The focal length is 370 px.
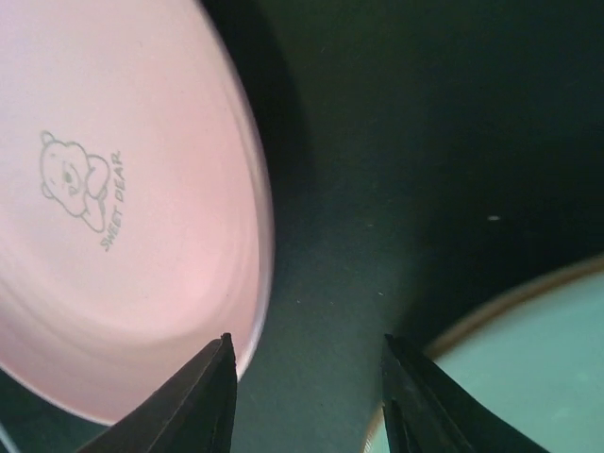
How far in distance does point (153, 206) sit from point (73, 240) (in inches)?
2.11

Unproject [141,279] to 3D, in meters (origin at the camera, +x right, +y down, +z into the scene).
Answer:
(-0.065, 0.021, 0.151)

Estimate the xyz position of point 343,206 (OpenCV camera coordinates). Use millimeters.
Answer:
(14, -6, 111)

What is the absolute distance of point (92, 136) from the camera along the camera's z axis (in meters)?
0.13

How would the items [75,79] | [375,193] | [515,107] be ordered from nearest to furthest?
1. [515,107]
2. [375,193]
3. [75,79]

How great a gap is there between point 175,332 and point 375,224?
9.6cm

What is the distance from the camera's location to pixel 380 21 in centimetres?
9.1

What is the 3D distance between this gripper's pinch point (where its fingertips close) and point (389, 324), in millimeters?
36

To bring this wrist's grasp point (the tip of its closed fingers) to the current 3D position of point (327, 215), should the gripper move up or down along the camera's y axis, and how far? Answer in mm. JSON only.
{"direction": "up", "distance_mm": 37}

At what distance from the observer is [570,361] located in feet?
0.28

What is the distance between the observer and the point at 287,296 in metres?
0.13

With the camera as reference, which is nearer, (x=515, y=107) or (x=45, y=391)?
(x=515, y=107)

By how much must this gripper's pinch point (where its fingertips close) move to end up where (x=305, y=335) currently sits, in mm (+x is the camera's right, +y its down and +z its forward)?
(0, 6, 38)

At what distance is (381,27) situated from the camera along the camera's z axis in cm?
9.1

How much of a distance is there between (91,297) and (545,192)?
0.591ft

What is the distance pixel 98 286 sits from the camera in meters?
0.16

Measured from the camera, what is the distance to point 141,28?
10.7 cm

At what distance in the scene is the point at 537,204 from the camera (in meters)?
0.09

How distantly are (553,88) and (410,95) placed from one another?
31 millimetres

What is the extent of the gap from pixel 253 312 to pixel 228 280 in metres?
0.02

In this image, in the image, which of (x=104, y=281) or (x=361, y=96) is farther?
(x=104, y=281)

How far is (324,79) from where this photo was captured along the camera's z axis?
0.10m

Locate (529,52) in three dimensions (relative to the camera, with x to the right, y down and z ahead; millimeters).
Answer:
(52, -39, 82)

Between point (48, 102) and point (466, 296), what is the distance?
159 mm

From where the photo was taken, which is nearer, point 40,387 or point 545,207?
point 545,207

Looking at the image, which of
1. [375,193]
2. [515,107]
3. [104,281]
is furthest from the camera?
[104,281]

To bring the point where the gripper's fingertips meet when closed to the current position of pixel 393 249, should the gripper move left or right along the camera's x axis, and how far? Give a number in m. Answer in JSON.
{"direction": "right", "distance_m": 0.026}
